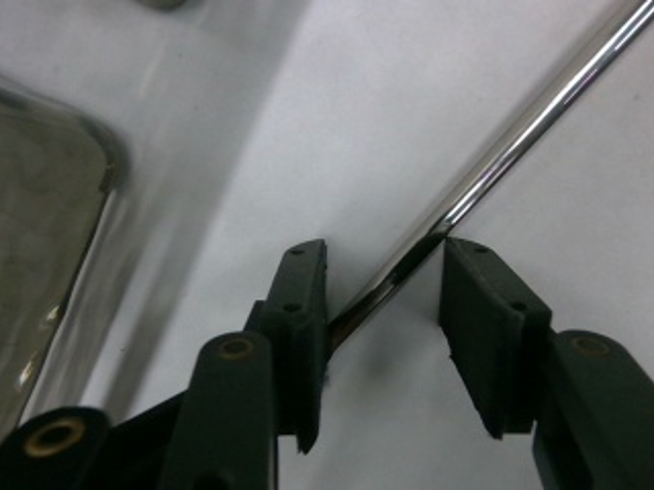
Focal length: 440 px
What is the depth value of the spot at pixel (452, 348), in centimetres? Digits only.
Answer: 8.8
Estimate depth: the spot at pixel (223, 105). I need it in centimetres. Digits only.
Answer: 10.6
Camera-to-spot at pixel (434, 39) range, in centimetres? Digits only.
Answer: 10.0
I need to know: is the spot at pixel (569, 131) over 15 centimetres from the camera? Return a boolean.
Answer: False
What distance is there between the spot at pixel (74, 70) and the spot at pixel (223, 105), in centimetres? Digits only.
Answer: 3.7
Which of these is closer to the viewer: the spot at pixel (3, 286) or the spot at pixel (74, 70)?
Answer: spot at pixel (3, 286)
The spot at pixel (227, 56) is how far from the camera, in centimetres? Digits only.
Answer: 10.4
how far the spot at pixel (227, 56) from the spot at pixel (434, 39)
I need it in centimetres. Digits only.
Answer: 4.8
